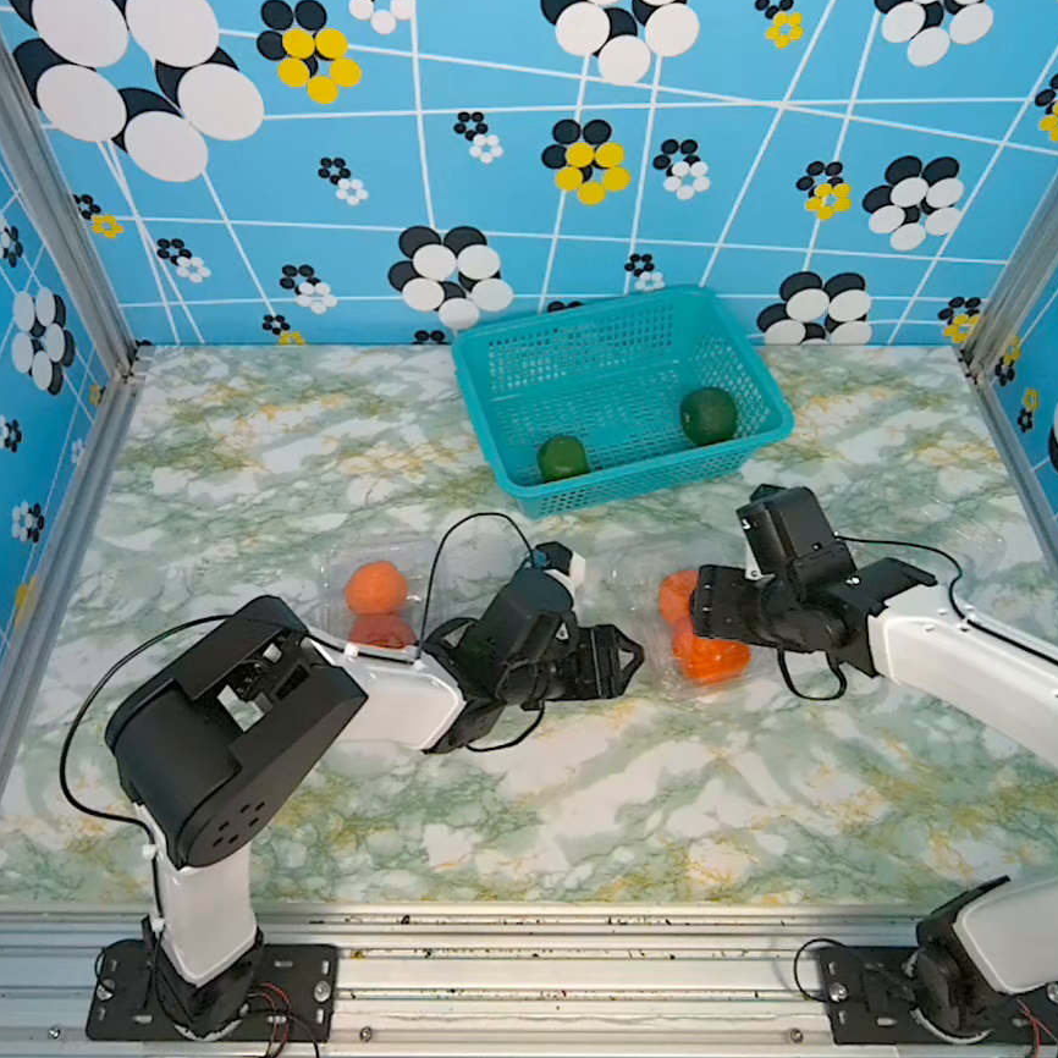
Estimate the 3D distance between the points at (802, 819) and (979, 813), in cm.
16.8
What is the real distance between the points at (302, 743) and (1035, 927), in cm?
48.0
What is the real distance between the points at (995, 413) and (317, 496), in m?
0.91
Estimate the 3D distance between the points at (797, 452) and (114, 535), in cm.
83.2
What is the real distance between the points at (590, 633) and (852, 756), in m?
0.31
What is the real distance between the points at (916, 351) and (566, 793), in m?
0.78
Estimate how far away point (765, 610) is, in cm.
76.8
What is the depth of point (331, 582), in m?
0.98
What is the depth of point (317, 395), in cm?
118.7
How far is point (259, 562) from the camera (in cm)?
102.3
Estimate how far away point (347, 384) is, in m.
1.20
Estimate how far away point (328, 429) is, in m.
1.15
